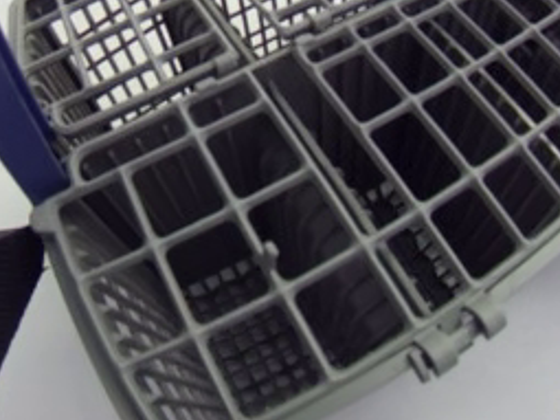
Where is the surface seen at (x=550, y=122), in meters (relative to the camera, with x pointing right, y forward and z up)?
(0.065, 0.105, 0.017)

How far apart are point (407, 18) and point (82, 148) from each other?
0.09m

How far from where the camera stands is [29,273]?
0.314 ft

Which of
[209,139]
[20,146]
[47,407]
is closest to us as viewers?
[20,146]

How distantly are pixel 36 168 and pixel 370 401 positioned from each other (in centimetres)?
15.7

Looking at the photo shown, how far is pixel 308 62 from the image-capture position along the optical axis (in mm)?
114

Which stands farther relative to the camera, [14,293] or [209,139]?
[209,139]

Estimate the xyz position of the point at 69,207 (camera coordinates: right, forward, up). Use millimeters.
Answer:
(-45, 101, -1)

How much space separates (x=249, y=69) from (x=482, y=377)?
160 millimetres

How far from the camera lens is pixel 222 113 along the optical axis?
112 millimetres

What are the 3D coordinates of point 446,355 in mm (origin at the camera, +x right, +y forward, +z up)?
(31, 85, -27)

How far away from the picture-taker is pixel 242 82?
111mm

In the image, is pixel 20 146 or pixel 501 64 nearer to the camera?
pixel 20 146

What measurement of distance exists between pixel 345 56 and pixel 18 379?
198 mm

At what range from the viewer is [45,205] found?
9.9 cm

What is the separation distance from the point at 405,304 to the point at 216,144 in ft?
0.17

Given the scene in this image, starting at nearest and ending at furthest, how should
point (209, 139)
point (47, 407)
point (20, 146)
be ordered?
point (20, 146) → point (209, 139) → point (47, 407)

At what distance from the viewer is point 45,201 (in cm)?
10.0

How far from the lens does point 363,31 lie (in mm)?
120

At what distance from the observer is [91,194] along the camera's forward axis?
0.337ft

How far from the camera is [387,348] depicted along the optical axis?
87 mm

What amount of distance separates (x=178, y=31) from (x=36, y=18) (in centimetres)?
4.7

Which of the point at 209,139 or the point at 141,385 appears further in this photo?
the point at 209,139
